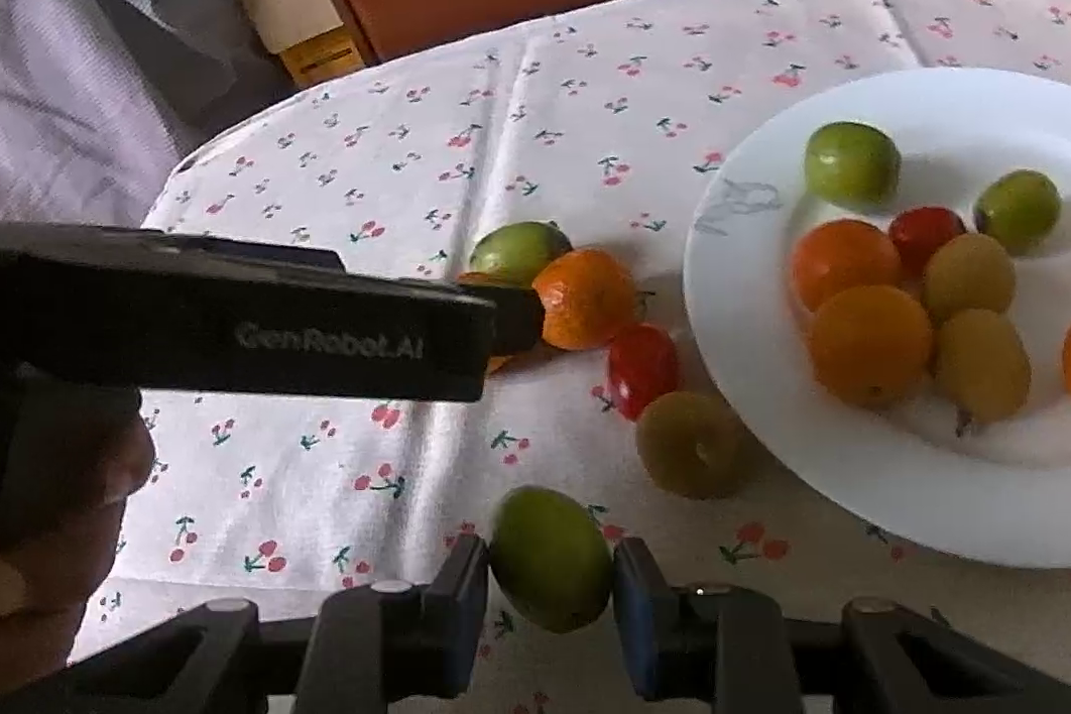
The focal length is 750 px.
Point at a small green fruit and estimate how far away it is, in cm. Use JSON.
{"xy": [553, 558], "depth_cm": 12.3}
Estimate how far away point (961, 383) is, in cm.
16.5
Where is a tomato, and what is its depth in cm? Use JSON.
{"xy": [642, 356], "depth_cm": 21.1}
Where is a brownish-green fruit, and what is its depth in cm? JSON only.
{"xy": [692, 446], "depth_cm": 18.3}
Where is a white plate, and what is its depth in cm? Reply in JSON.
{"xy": [959, 132], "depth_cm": 23.9}
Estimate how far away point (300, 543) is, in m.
0.228
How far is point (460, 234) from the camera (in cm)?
29.9
